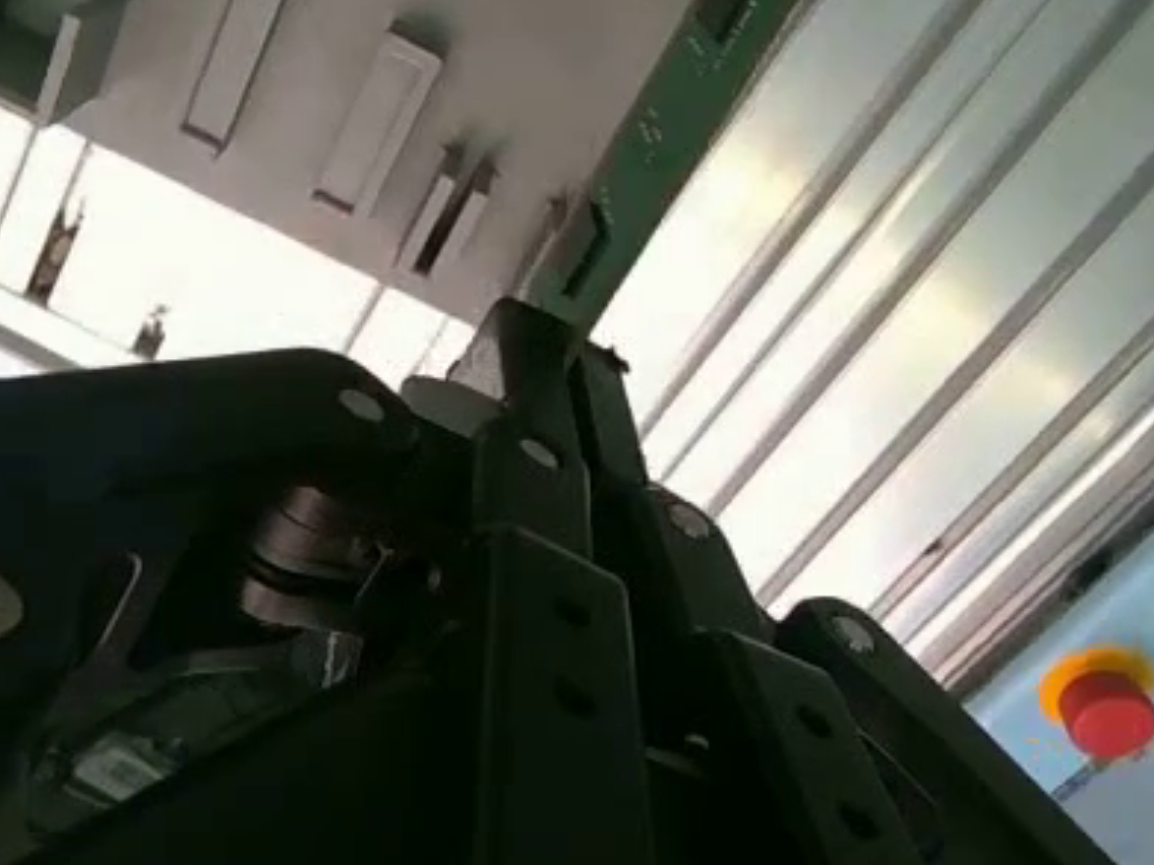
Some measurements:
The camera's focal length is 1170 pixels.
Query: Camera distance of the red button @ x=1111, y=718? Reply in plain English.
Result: The distance from the camera to the red button @ x=1111, y=718 is 38.3 cm.
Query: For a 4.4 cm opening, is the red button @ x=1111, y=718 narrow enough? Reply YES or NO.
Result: YES
